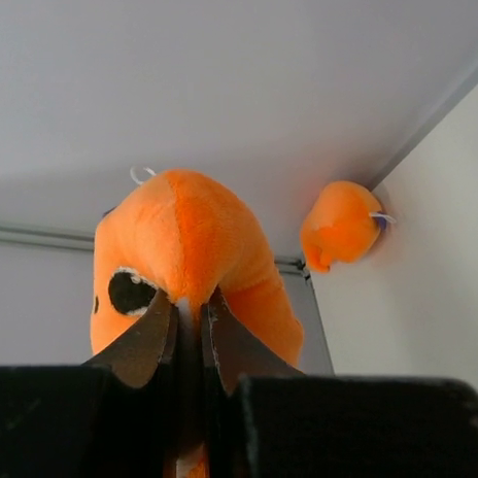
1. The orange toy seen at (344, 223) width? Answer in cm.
Something like 10.3 centimeters.
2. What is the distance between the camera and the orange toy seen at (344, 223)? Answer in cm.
Roughly 57.5 centimeters.
